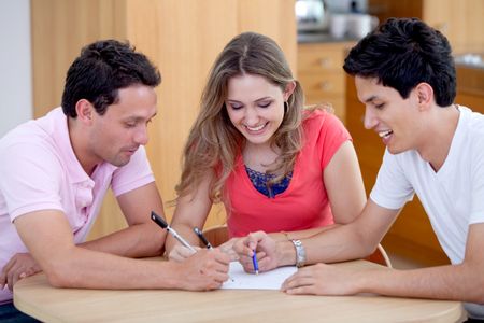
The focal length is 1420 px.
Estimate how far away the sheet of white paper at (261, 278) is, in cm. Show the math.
Edges: (228, 270), (296, 271)
Real size ≈ 15.6 cm
Size in pixels = sqrt((296 - 228)^2 + (271 - 270)^2) = 68 px
Distance = focal length * real size / size in pixels = 1420 * 15.6 / 68 = 325.8 cm
